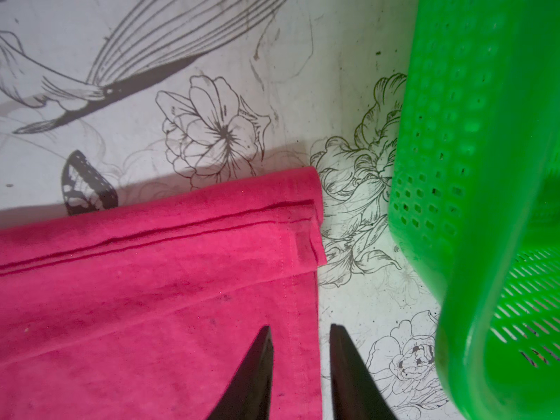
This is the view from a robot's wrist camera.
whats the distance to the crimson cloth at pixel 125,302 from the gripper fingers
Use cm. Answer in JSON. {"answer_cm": 10.3}
